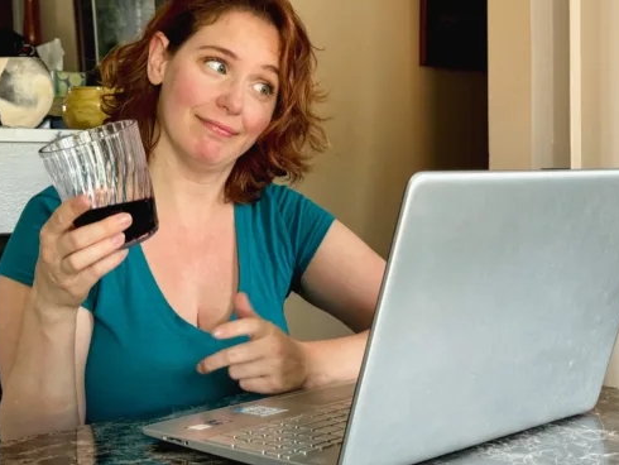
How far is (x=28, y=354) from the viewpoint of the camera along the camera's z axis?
1075 mm

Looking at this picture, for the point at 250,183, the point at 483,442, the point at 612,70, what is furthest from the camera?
the point at 612,70

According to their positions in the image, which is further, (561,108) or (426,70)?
(426,70)

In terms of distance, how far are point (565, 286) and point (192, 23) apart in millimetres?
831

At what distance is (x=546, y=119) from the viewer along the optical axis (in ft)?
7.75

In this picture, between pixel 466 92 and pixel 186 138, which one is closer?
pixel 186 138

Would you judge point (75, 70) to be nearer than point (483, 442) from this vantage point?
No

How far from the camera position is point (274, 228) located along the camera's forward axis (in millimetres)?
1522

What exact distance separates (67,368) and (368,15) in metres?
2.00

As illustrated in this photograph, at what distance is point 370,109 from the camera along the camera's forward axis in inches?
113

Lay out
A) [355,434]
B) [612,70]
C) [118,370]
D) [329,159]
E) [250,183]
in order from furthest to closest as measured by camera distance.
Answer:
1. [329,159]
2. [612,70]
3. [250,183]
4. [118,370]
5. [355,434]

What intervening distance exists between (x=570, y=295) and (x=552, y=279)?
43 millimetres

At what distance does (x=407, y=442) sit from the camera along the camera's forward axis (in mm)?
743

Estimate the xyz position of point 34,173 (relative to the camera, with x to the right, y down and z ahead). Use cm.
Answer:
(-48, -10, 163)

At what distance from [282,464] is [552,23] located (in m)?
1.86

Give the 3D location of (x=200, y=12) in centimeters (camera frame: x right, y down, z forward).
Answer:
(-17, -34, 144)

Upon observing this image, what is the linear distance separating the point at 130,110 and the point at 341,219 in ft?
4.46

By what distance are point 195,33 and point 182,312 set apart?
17.1 inches

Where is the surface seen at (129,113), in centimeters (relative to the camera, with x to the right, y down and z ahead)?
(-29, -20, 152)

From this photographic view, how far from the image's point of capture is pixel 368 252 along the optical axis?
155cm

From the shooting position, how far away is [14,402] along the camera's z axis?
1.13 metres

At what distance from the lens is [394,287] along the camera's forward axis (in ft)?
2.19

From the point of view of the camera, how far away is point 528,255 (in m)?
0.77
